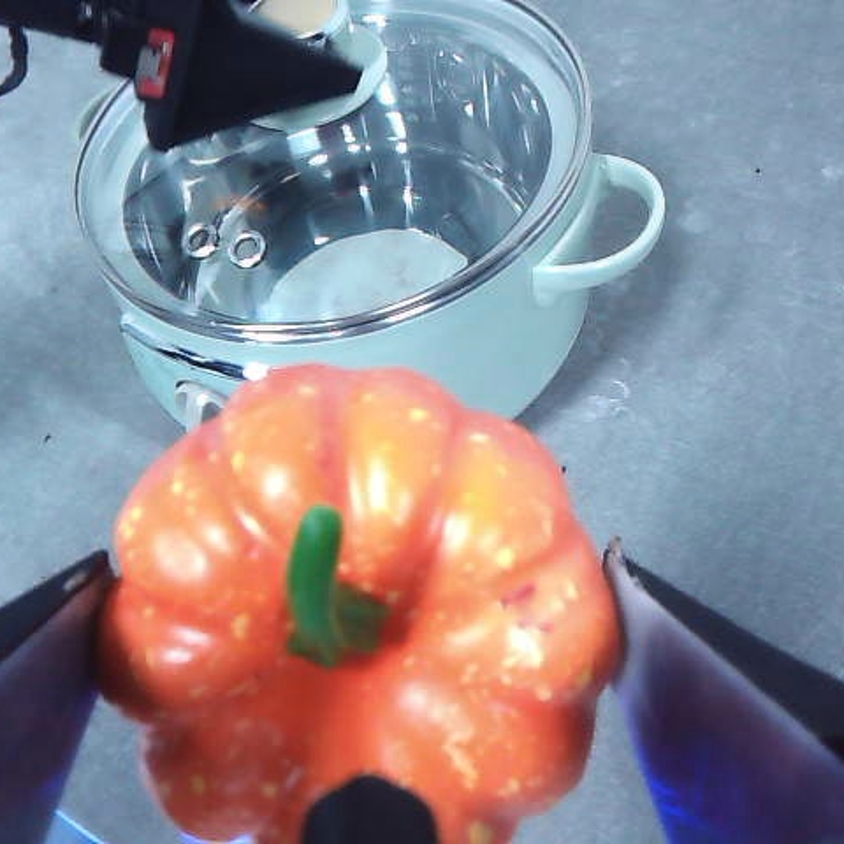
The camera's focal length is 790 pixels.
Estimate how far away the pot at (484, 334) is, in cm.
36.3
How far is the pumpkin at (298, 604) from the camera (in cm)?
10.3
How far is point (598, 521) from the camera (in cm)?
39.0
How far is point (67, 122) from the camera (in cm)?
65.4
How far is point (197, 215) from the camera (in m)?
0.471
